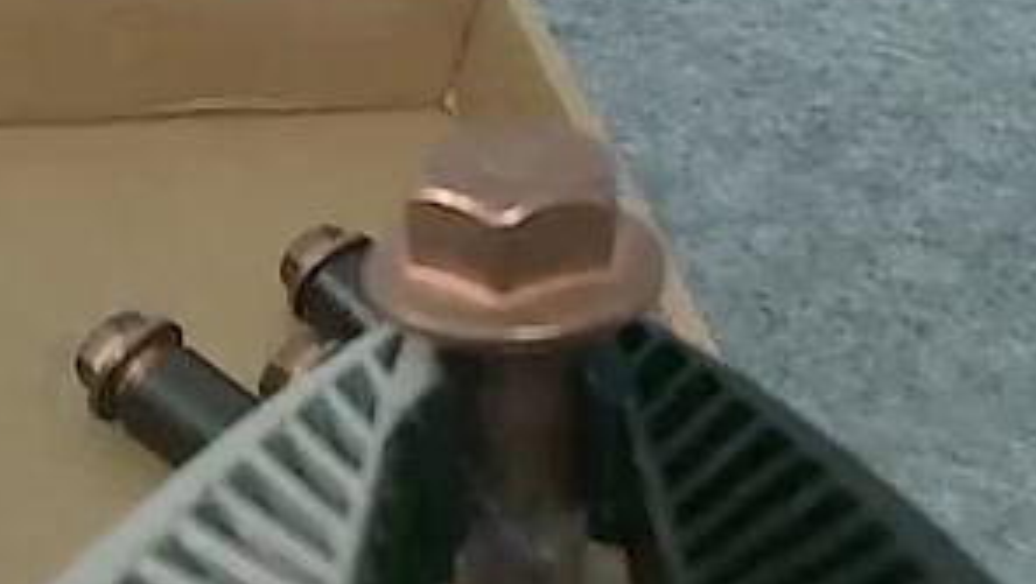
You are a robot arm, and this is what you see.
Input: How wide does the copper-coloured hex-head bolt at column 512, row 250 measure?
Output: 18mm
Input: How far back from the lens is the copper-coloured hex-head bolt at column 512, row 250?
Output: 104mm
